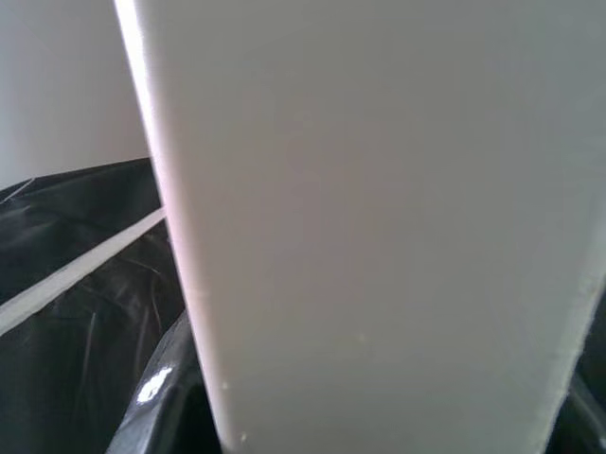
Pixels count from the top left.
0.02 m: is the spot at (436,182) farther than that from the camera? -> Yes
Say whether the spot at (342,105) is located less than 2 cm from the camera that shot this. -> No
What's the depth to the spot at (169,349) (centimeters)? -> Estimated at 6.5 cm.
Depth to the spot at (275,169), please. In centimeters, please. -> That's 4.6 cm.
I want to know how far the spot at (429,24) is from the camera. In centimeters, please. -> Looks like 3.9 cm.
